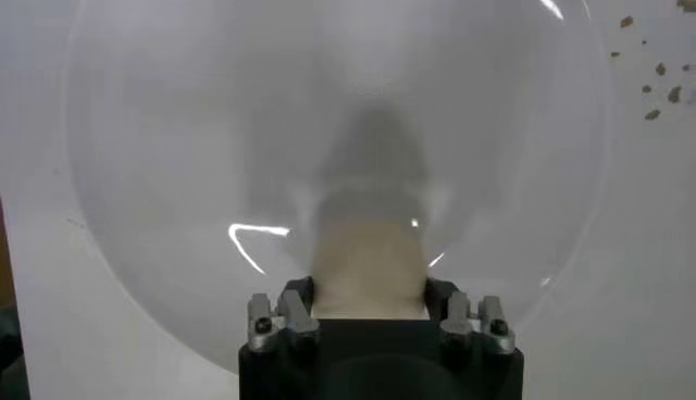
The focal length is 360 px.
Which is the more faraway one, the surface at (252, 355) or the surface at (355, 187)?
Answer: the surface at (355, 187)
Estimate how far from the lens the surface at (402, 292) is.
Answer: 21.3 centimetres
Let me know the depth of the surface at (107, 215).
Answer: 21.8 centimetres
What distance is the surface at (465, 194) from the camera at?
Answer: 23.9 centimetres
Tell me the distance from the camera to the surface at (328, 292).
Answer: 21.5 centimetres
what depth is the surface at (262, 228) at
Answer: 23.7 centimetres
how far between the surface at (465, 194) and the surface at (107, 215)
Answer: 22.6 centimetres
